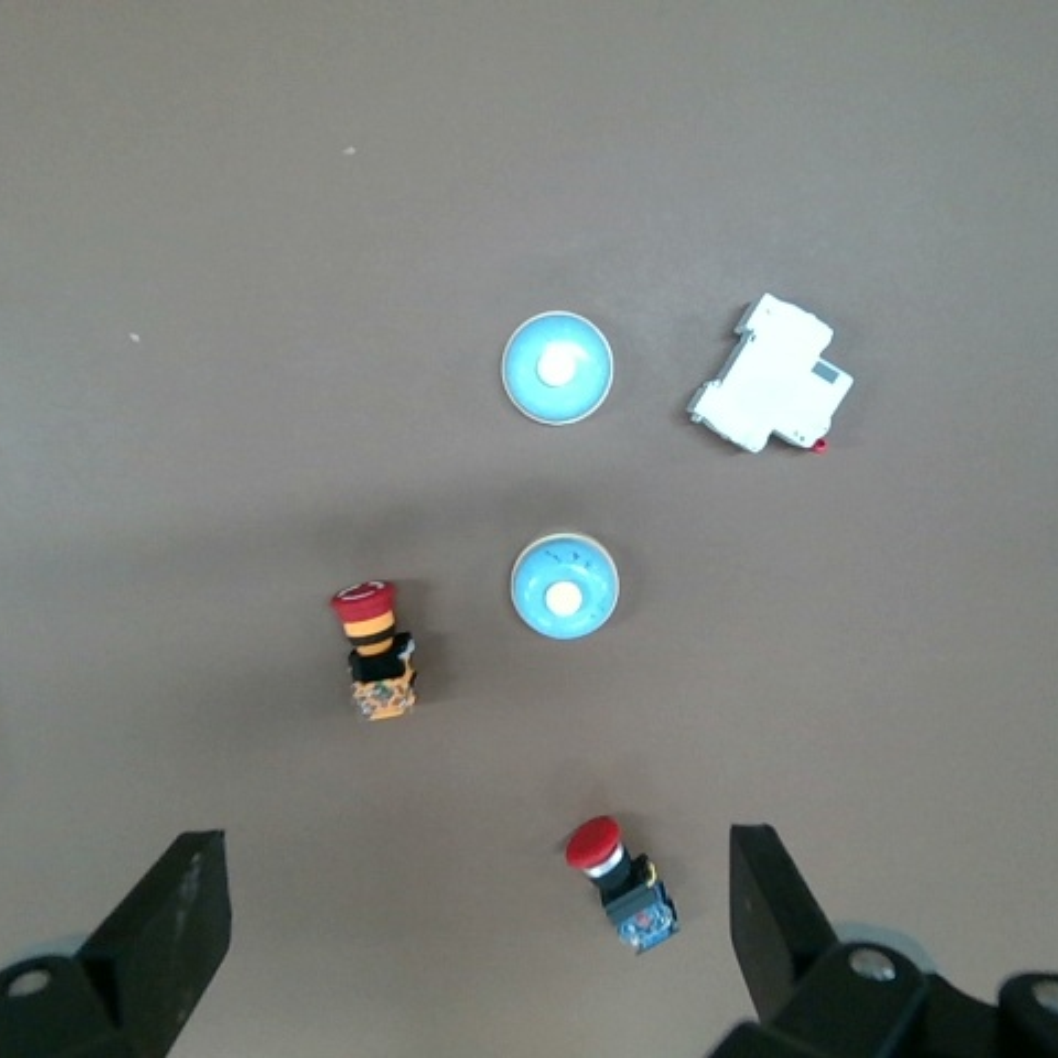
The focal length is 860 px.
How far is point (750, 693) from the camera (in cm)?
52.3
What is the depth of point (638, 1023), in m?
0.561
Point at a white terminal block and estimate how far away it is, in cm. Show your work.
Position in the image: (776, 386)
Opposite edges: (743, 446), (814, 316)
Apparent span = √((814 − 743)² + (446 − 316)²) = 148 px
True span ≈ 7.8 cm
Distance from the camera = focal length × true span / apparent span = 860 × 7.8 / 148 = 45.3 cm
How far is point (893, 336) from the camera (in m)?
0.486
